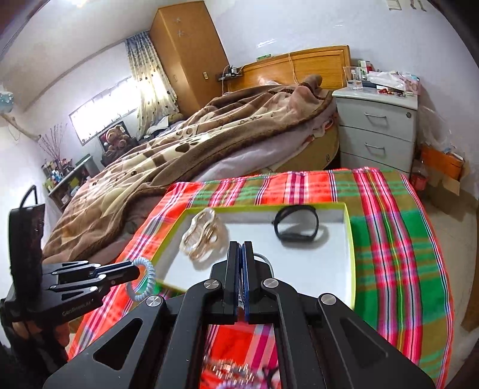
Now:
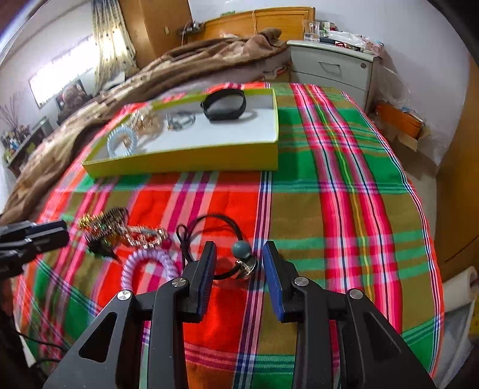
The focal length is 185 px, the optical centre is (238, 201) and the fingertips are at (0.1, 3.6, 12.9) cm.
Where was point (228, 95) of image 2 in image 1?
[299, 209]
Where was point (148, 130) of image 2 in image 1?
[214, 244]
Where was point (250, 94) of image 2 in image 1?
[321, 208]
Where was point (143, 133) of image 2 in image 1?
[209, 248]
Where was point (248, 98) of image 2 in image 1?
[319, 213]
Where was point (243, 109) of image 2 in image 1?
[316, 231]
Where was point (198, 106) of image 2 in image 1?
[266, 216]
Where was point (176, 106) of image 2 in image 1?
[242, 211]
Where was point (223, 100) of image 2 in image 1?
[294, 216]
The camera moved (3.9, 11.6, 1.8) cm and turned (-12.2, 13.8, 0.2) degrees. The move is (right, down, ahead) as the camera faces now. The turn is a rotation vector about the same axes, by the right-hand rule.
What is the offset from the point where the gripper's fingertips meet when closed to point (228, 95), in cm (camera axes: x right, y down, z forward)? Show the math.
In image 1: (299, 209)
Lens distortion: too large to triangulate
Depth by eye ≈ 24.2 cm
Right of the camera ≈ -1.5 cm
Down from the camera ≈ -15.8 cm
Offset = (right, down, depth) - fingertips = (-1.5, -15.8, 24.2) - (0.1, 3.6, 12.9) = (-1.6, -19.4, 11.3) cm
Would the fingertips close on that exact spot? no
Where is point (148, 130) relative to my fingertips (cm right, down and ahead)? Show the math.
In image 1: (214, 244)
Lens distortion: too large to triangulate
Depth by eye ≈ 25.1 cm
Right of the camera ≈ -14.2 cm
Down from the camera ≈ -11.0 cm
Offset = (right, down, depth) - fingertips = (-14.2, -11.0, 25.1) - (0.1, 3.6, 12.9) = (-14.3, -14.6, 12.2) cm
Would the fingertips close on that exact spot? no
